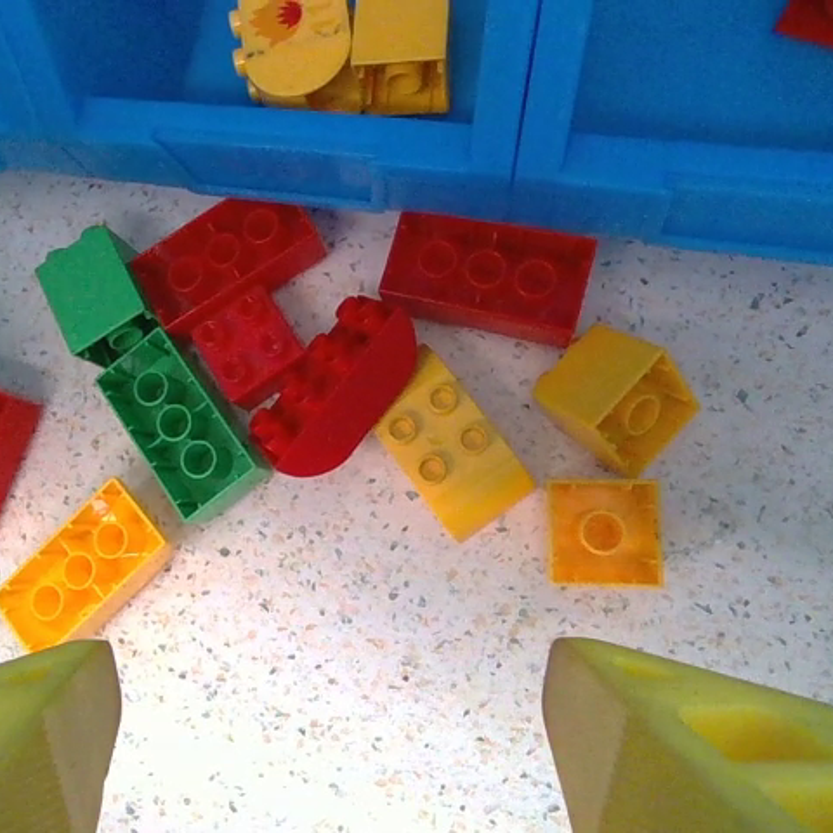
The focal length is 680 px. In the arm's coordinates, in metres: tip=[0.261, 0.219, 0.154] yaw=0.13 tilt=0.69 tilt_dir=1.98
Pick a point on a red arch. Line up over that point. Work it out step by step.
Red arch: at (334, 384)
Going straight down, the gripper lands at: (420, 605)
Error right in the picture ≈ -0.021 m
Error up in the picture ≈ 0.069 m
Picture right, in the arm's axes = (cos(yaw), sin(yaw)) = (cos(0.13), sin(0.13)) = (0.992, 0.130)
Picture up, in the arm's axes = (-sin(yaw), cos(yaw)) = (-0.130, 0.992)
Move = error right × picture right + error up × picture up = -0.021 × (0.992, 0.130) + 0.069 × (-0.130, 0.992) = (-0.030, 0.066) m
Goal = tip + move = (0.261, 0.219) + (-0.030, 0.066) = (0.231, 0.285) m
Distance to move = √((-0.030)² + 0.066²) = 0.072 m
Already lined up (within 0.02 m)? 0.072 ≥ 0.02, so no
